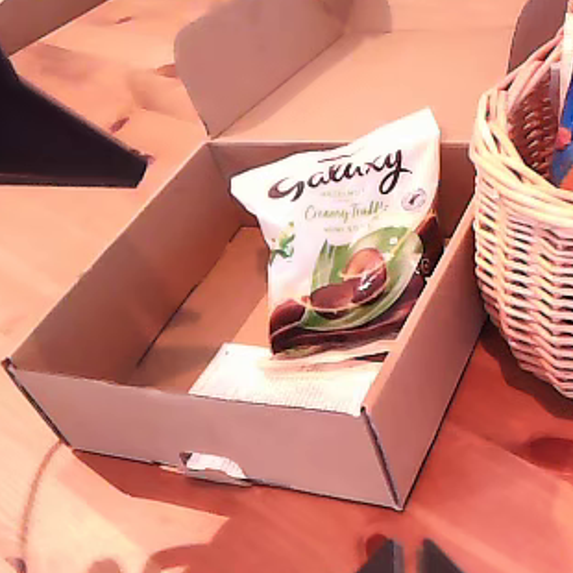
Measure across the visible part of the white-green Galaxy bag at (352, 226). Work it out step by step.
True size ~ 10.2 cm
Edge pixels: (331, 149), (379, 322)
Size in the image = sqrt((379 - 331)**2 + (322 - 149)**2) = 180 px
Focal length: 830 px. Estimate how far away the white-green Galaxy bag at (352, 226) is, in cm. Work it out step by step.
Distance = focal length * true size / size in the image = 830 * 10.2 / 180 = 47.0 cm
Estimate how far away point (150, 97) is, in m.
0.748
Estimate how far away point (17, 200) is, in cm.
66.4
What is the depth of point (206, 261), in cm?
53.2
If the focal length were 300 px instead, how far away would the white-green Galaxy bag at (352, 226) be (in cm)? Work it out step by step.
Distance = focal length * true size / size in the image = 300 * 10.2 / 180 = 17.0 cm
